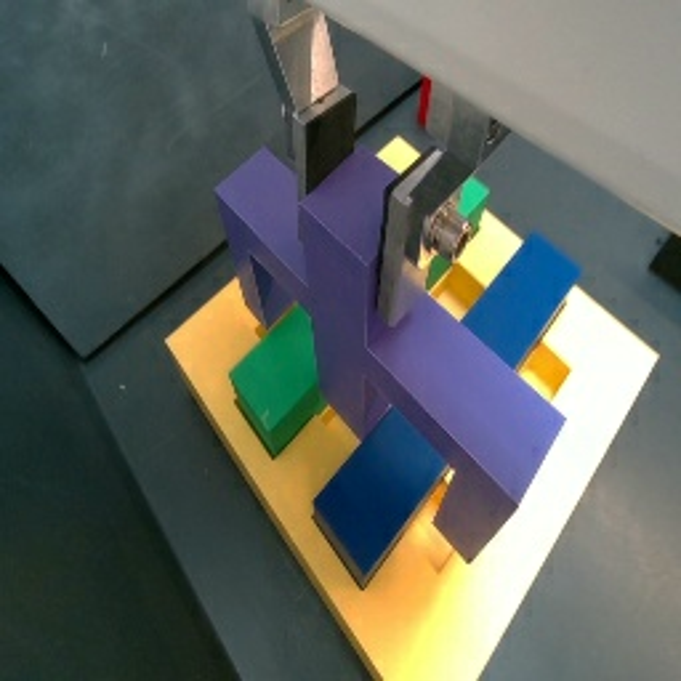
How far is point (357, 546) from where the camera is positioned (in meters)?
0.20

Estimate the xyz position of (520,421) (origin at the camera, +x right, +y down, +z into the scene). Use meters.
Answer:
(0.062, 0.019, 0.138)

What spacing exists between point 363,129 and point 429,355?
34.7cm

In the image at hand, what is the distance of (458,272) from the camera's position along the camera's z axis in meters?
0.30

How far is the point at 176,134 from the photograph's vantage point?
0.34 meters

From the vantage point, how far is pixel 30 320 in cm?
30.7

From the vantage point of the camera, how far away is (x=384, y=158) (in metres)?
0.34

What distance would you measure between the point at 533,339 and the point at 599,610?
13.6 centimetres

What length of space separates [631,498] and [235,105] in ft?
1.27

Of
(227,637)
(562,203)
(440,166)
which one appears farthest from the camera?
(562,203)

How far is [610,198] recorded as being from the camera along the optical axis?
40.3 centimetres

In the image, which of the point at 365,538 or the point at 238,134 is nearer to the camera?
the point at 365,538

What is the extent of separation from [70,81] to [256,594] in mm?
305

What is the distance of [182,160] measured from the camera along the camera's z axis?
0.35 m

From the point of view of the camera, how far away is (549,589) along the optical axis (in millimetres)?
262

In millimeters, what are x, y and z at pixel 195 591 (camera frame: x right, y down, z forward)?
(-87, 119, 263)

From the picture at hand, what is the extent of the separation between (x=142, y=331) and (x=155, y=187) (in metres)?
0.09

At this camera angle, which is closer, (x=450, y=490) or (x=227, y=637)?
(x=450, y=490)

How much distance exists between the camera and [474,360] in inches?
5.82

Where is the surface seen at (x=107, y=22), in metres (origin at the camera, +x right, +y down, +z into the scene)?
(-0.171, -0.183, 0.313)

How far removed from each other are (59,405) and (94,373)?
60 mm

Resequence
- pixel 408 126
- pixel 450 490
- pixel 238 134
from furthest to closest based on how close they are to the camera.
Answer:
pixel 408 126 → pixel 238 134 → pixel 450 490

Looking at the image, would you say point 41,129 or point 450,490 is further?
point 41,129
